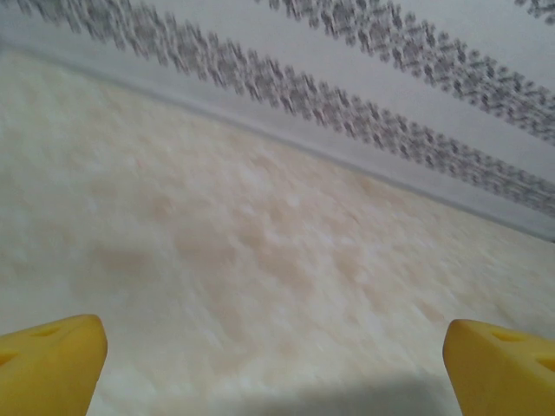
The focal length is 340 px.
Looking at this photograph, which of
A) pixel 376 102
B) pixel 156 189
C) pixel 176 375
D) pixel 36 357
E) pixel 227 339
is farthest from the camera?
pixel 376 102

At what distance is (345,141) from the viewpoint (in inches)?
23.91

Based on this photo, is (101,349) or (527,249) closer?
(101,349)

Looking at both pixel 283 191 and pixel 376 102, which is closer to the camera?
pixel 283 191

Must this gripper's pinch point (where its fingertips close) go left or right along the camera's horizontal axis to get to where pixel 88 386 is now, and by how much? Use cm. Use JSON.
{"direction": "left", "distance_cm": 4.9}

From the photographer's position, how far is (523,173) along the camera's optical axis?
670 mm

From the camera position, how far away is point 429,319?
0.445 meters

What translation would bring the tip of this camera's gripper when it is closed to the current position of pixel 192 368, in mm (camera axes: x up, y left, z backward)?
(-101, 69, -196)

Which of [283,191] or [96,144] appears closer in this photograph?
[96,144]

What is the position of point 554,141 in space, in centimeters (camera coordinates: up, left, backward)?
(12.7, -51.7, -61.7)

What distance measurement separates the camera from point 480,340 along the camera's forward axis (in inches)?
3.12

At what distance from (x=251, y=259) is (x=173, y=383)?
0.501 feet

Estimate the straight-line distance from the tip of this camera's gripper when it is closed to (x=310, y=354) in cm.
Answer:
27.6

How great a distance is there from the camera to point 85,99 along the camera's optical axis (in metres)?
0.445

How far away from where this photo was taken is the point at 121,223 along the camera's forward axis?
0.351 meters

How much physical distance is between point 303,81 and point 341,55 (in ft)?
0.215

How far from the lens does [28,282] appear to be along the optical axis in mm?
280

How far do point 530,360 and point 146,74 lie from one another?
1.824ft

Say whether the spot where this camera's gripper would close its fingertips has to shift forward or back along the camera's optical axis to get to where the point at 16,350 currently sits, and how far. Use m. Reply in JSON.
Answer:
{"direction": "back", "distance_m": 0.023}

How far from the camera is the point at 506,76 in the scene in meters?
0.528

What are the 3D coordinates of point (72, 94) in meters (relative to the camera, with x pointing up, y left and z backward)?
(0.151, 0.260, -0.440)

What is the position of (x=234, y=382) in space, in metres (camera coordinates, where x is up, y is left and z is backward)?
(-0.150, 0.032, -0.296)

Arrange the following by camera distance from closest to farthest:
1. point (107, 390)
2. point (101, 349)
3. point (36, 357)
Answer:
point (36, 357), point (101, 349), point (107, 390)

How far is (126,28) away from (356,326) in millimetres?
492

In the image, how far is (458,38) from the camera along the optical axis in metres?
0.486

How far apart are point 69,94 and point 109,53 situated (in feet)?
0.316

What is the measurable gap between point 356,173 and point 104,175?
0.404 metres
